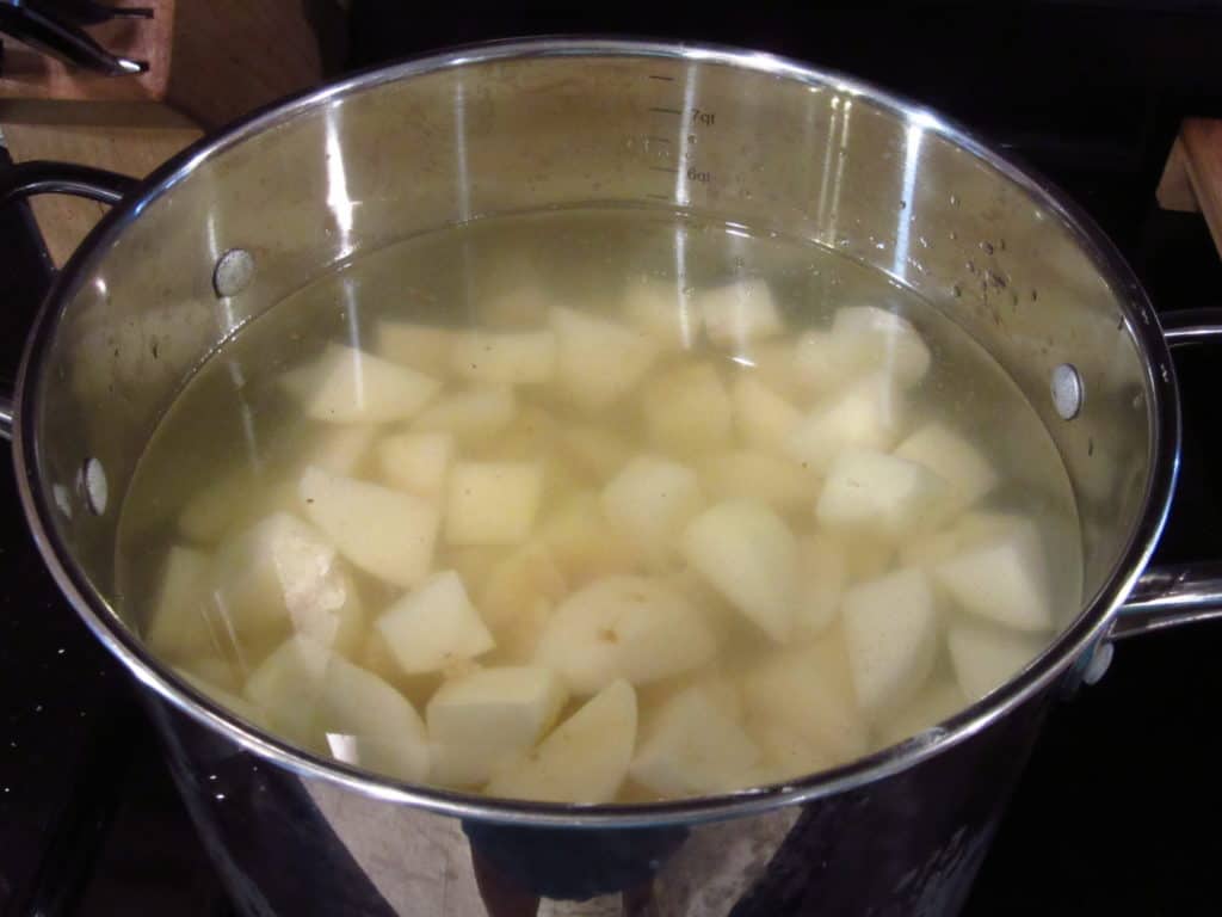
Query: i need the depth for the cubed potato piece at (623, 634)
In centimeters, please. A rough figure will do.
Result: 53 centimeters
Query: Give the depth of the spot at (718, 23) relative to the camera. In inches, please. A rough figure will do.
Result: 26 inches
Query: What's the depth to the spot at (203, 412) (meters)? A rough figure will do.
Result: 0.60 meters
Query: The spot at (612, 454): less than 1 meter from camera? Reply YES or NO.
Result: YES
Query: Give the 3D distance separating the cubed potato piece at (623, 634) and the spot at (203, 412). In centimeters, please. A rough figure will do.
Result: 15 centimeters
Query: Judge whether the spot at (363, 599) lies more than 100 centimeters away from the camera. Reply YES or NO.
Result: NO
